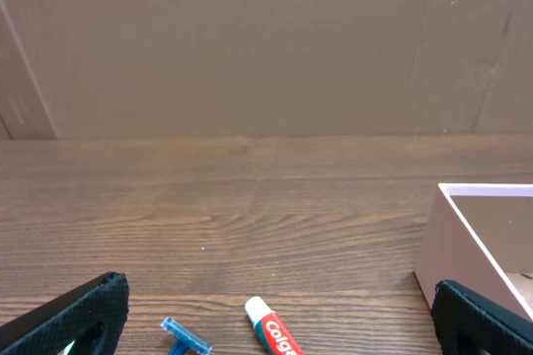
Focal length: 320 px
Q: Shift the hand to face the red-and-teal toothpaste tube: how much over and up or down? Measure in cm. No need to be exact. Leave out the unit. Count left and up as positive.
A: +1, -14
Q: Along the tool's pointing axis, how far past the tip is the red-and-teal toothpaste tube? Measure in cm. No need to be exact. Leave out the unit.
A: 10
